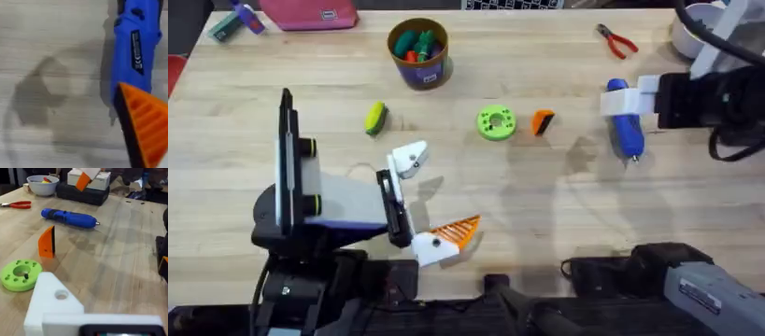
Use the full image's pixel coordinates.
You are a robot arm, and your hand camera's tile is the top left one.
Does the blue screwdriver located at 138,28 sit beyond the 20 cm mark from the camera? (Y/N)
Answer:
Y
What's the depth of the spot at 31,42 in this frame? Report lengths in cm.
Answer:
~36.0 cm
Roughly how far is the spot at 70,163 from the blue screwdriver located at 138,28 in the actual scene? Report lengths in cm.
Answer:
~18.9 cm
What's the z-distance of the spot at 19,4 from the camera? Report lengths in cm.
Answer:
~35.6 cm
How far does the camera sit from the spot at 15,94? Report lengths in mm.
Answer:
~362 mm
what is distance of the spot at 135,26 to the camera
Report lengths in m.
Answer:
~0.329 m
